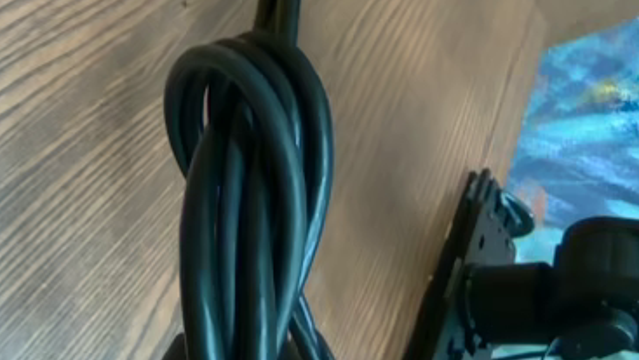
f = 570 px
Tell me the distance from the viewpoint to point (272, 193).
=> 8.6 centimetres
what is distance between point (93, 333) and point (39, 159)
=> 9.0 centimetres
How much distance separates the camera from point (39, 159)?
=> 26.5 centimetres
Is point (93, 333) at a shallower depth than point (291, 176)? True or false?
=> False
how far away is point (551, 239) from point (610, 233)
=> 79.9 centimetres
